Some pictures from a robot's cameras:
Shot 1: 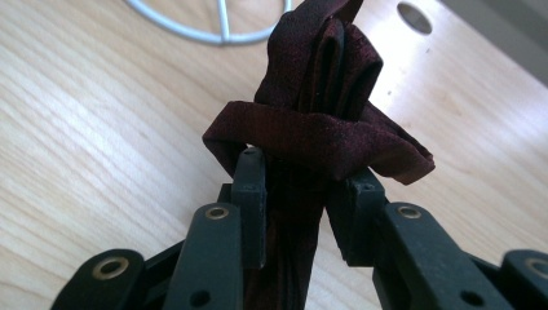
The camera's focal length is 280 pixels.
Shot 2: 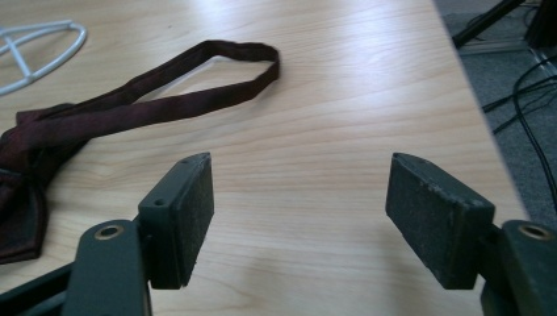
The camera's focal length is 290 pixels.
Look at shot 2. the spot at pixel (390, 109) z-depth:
0.155 metres.
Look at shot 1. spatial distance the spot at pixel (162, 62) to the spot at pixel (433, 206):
0.203 metres.
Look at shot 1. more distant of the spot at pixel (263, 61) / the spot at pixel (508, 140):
The spot at pixel (508, 140).
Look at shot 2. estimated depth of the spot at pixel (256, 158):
0.154 metres.
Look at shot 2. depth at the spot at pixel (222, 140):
0.168 metres.
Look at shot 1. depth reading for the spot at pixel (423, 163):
0.094 metres.
